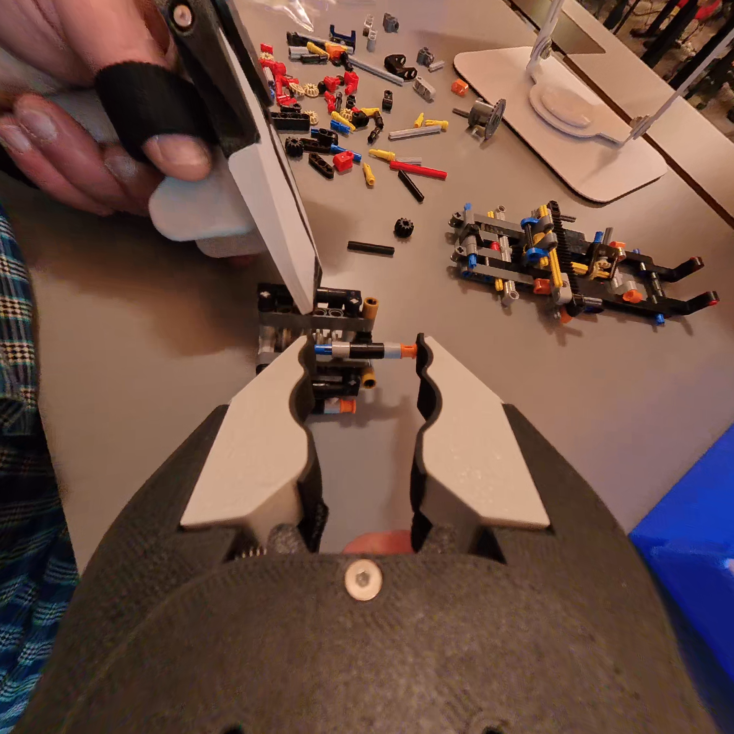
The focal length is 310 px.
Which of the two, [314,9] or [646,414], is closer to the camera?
[646,414]

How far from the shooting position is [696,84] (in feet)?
5.273

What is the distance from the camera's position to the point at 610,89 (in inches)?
15.35

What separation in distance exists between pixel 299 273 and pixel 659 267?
299mm

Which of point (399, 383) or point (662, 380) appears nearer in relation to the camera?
point (399, 383)

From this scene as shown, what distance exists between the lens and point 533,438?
0.081 m

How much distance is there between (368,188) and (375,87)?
13.2cm

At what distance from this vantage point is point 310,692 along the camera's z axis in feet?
0.127

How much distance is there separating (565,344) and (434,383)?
163 millimetres

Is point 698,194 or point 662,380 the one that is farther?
point 698,194

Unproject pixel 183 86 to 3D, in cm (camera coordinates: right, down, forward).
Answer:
(-6.5, -10.0, 11.0)

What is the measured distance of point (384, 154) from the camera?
24.1 cm

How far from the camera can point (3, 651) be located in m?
0.163

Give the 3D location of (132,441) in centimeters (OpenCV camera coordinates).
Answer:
(-10.4, 3.3, 13.6)

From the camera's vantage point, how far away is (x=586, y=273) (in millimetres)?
237

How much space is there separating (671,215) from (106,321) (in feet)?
1.568

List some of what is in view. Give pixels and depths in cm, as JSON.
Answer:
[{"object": "black gear", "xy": [404, 227], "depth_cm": 21.0}, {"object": "larger part-built chassis", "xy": [576, 262], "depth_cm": 23.4}, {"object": "blue bin", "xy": [695, 556], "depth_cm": 12.4}, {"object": "black axle", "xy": [370, 249], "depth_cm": 20.4}, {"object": "sub-assembly", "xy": [337, 314], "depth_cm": 14.9}]

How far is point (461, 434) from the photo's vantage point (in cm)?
8.2
